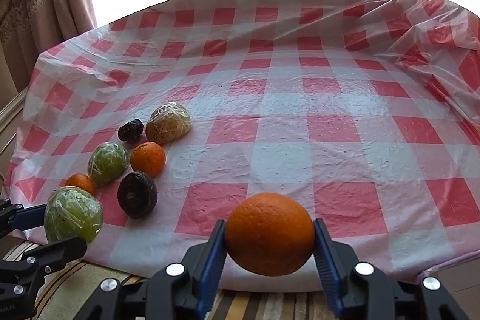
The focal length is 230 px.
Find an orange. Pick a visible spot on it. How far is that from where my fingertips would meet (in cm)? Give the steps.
Where the fingertips would meet: pixel (272, 232), depth ≈ 12.9 cm
Orange: pixel (267, 233), depth ≈ 9.5 cm
Forward = object depth − fingertip depth = 9.5 − 12.9 = -3.4 cm
Right of the fingertips ≈ -0.2 cm
Down from the fingertips ≈ -0.9 cm
Total distance = √(forward² + right² + down²) = √((-3.4)² + (-0.2)² + (-0.9)²) = 3.5 cm
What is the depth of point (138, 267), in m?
0.15
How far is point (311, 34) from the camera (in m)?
0.48
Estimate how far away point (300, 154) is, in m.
0.23
